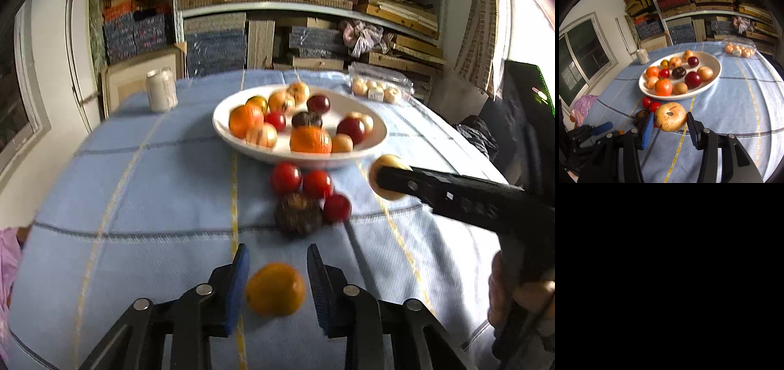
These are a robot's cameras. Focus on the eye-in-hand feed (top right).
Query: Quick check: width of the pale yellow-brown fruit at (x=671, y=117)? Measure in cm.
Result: 4.3 cm.
